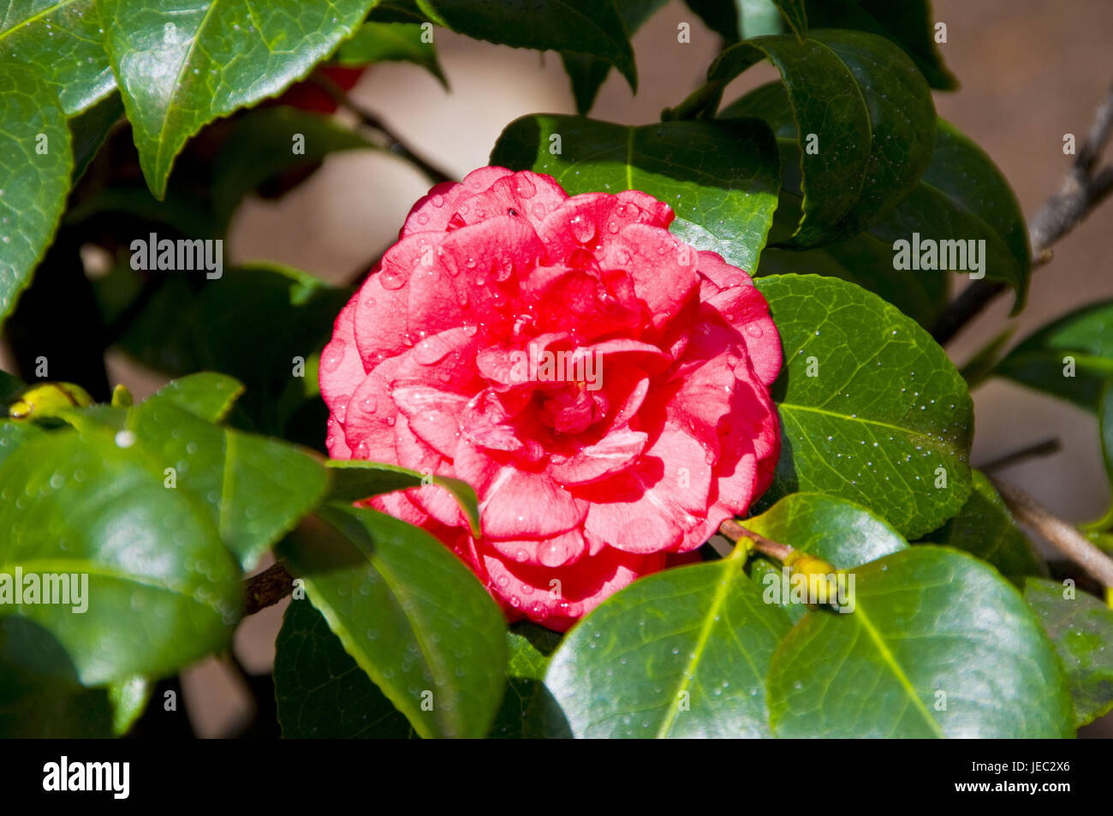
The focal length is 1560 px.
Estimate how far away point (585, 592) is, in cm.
30.1
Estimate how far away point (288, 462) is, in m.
0.257
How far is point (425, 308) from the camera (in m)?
0.294
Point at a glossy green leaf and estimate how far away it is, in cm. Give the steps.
Position in the image: (920, 658)
Opposite edges: (771, 667), (1054, 653)
Size in pixels = sqrt((1054 - 771)**2 + (667 - 653)**2) = 283 px
Actual size ~ 5.0 cm
Distance = focal length * actual size / size in pixels = 1560 * 5.0 / 283 = 27.6 cm
